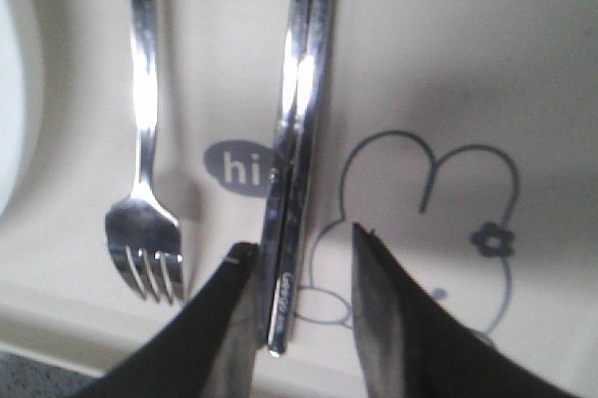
Question: Which direction on screen, down or up, brings the white plate at pixel (8, 71) to the fork at pixel (144, 239)?
Answer: Down.

Question: In this photo, is the gripper on the right or the left side of the white plate at pixel (8, 71)?
Answer: Right.

Question: Right or left? Which way must the fork at pixel (144, 239) be moved for it to appear horizontally centred in the photo?
Answer: Right.

